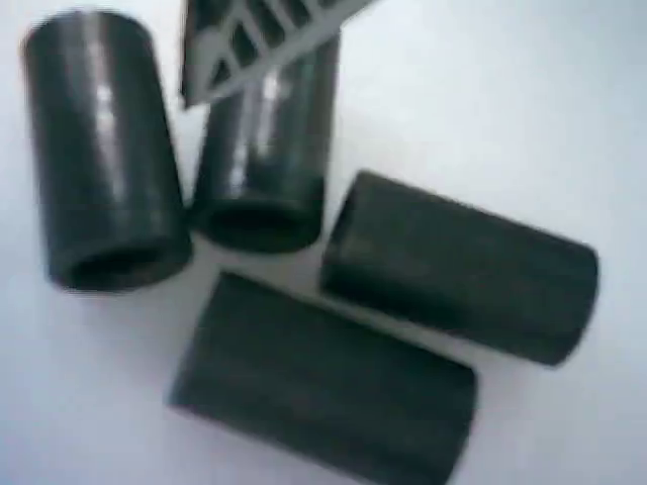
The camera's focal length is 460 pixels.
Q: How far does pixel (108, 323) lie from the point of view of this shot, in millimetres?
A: 186mm
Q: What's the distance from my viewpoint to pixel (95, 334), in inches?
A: 7.4in
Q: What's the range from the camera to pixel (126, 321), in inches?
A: 7.3in
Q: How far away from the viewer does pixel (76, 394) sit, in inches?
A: 7.8in
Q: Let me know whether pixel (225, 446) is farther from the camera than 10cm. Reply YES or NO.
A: YES
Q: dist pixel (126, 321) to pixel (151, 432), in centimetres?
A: 5.7cm
